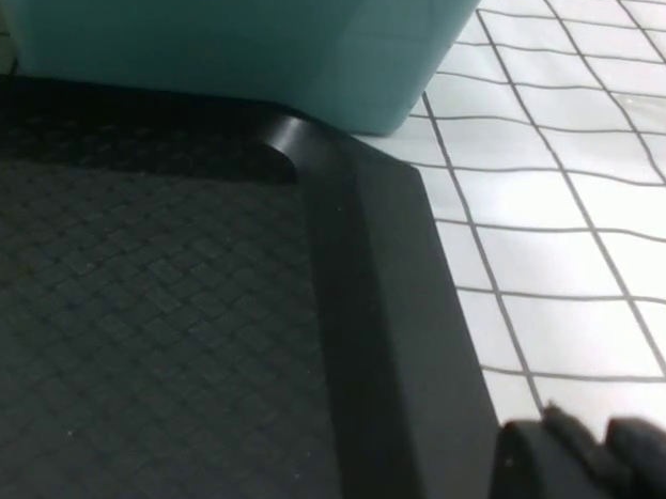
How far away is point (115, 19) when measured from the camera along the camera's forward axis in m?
0.368

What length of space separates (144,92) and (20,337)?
136mm

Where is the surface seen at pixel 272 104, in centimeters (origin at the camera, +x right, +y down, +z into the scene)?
(-2.5, -6.0, 40.0)

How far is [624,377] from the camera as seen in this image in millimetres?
333

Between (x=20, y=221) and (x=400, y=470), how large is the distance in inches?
6.38

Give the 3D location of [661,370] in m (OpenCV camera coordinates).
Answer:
(0.109, 0.040, 0.340)

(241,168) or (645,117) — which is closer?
(241,168)

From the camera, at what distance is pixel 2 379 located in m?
0.275

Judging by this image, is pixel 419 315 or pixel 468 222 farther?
pixel 468 222

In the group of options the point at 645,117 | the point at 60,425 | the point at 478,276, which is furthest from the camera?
the point at 645,117

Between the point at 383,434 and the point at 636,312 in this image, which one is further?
the point at 636,312

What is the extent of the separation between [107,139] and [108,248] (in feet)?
0.217

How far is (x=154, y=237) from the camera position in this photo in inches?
13.35

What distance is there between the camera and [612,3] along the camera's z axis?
59.3cm

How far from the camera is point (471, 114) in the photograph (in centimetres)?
45.7

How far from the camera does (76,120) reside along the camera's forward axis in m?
0.380

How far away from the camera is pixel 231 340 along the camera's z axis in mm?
306

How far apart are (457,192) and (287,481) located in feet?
0.569

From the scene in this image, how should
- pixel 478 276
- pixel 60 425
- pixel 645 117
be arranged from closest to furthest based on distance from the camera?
pixel 60 425
pixel 478 276
pixel 645 117

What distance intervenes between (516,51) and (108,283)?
288 millimetres

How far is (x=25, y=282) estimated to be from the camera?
1.012 feet

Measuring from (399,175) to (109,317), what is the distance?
0.387 feet

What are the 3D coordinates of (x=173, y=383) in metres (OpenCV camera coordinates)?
(-0.048, 0.040, 0.287)
